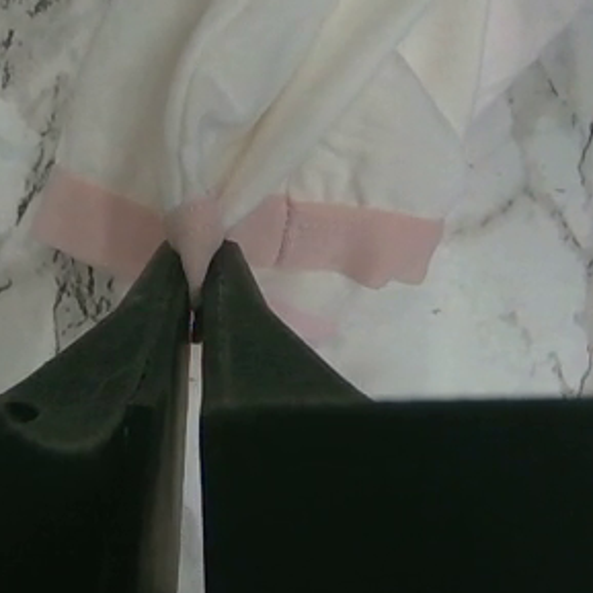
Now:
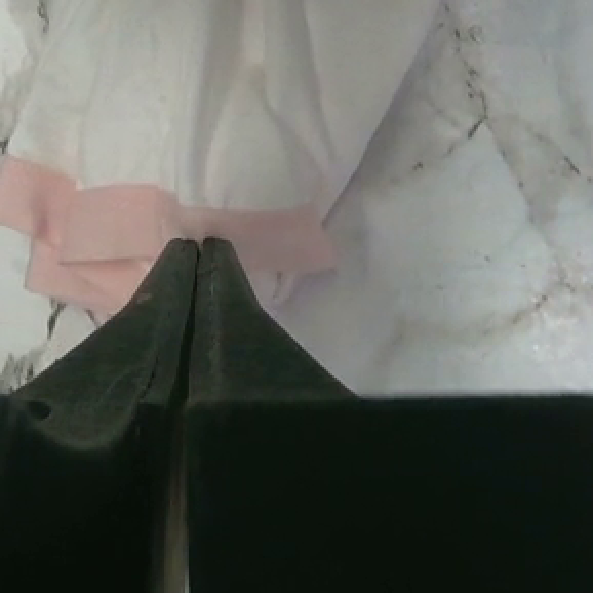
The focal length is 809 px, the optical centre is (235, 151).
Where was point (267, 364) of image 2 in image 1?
on the gripper
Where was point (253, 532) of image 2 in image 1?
on the gripper
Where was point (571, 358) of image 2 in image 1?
[521, 257]
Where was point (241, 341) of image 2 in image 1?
on the gripper
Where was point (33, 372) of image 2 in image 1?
out of view
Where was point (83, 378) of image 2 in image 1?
on the gripper
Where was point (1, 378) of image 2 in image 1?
out of view
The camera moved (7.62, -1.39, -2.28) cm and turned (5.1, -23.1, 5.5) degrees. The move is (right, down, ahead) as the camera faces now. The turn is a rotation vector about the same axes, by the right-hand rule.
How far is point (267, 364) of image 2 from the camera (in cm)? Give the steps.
In image 1: it moves with the camera, so can't triangulate
Depth by eye ≈ 8.8 cm
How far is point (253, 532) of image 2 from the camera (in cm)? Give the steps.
In image 1: it moves with the camera, so can't triangulate
Depth by eye ≈ 3.1 cm
